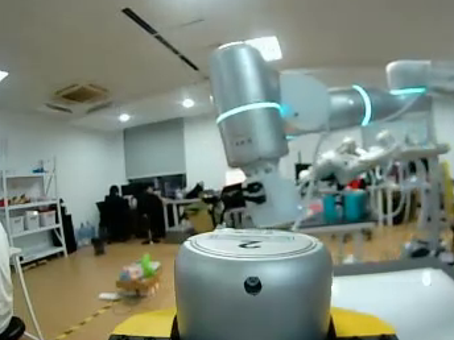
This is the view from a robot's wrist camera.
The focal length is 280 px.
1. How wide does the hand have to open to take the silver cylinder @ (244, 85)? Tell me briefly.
To fit around the silver cylinder @ (244, 85), the fingers should spread 92 millimeters.
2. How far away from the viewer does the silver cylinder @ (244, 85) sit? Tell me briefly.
Looking through the camera, the silver cylinder @ (244, 85) is about 382 millimeters away.
